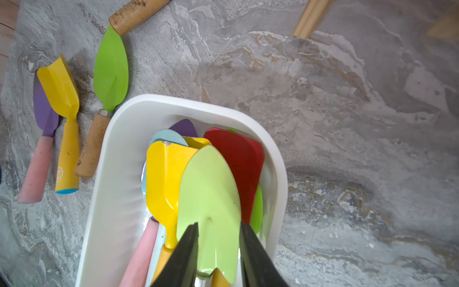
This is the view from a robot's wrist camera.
Relative to my fingers, the white storage box at (118, 211) is on my left.
Weighing the light green blade at (209, 204) against the yellow shovel at (55, 76), the one closer to the hand is the light green blade.
Measured from the fingertips, the purple shovel at (46, 118) is thirty-seven centimetres away.
Depth-wise, along the approach, the white storage box at (118, 211) lies in front of the fingers by six centimetres.
